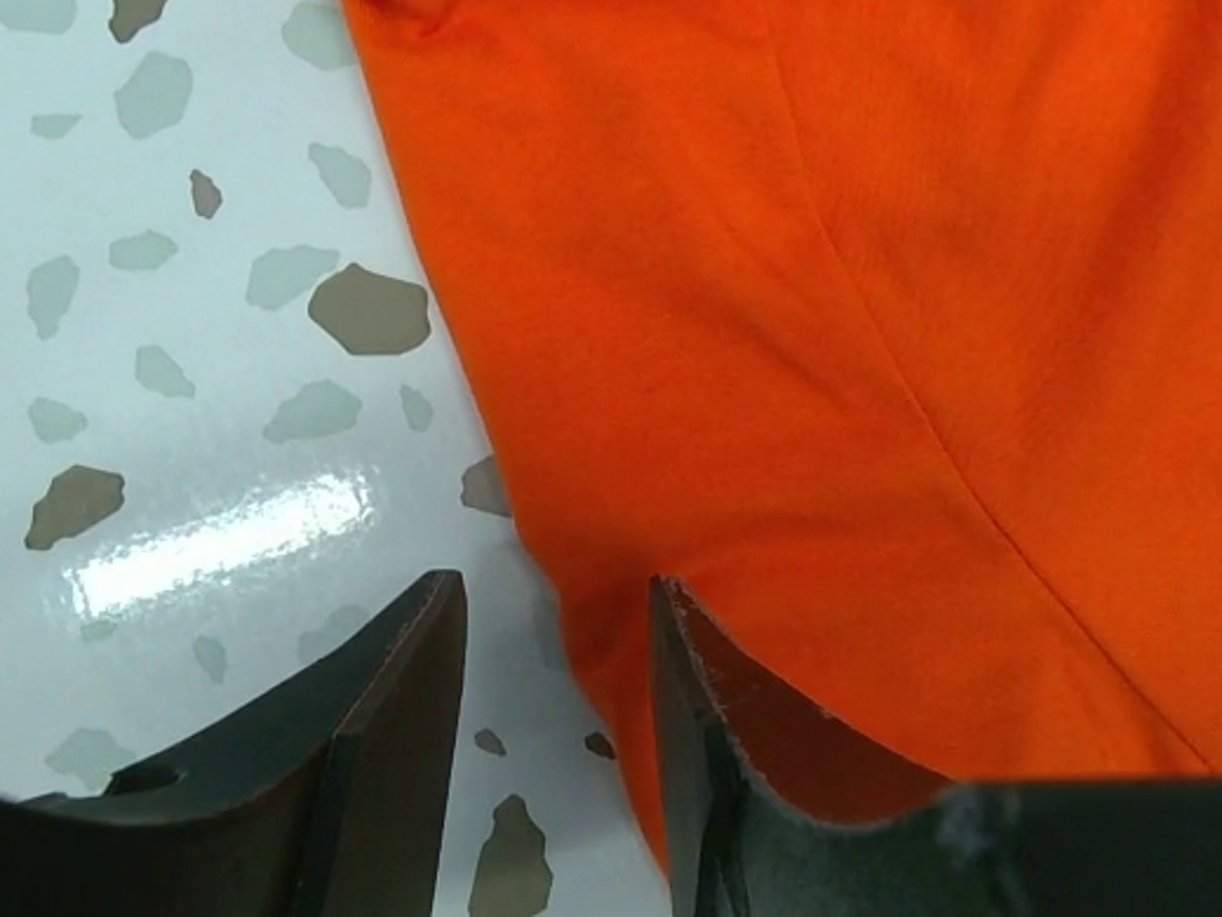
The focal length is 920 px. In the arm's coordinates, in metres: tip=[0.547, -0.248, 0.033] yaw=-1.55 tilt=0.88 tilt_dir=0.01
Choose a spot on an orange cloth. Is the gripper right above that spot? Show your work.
Orange cloth: at (875, 215)
Where the gripper would land: (555, 584)
Offset right in the picture ≈ 0.054 m
Offset up in the picture ≈ 0.064 m
Picture right, in the arm's axes = (cos(yaw), sin(yaw)) = (cos(-1.55), sin(-1.55)) = (0.021, -1.000)
Picture up, in the arm's axes = (-sin(yaw), cos(yaw)) = (1.000, 0.021)
Move = offset right * picture right + offset up * picture up = 0.054 * (0.021, -1.000) + 0.064 * (1.000, 0.021) = (0.065, -0.053) m
Goal = tip + move = (0.547, -0.248) + (0.065, -0.053) = (0.612, -0.301) m
Length of the move = sqrt(0.065^2 + (-0.053)^2) = 0.084 m
Lined up (within 0.02 m)? 0.084 >= 0.02, so no
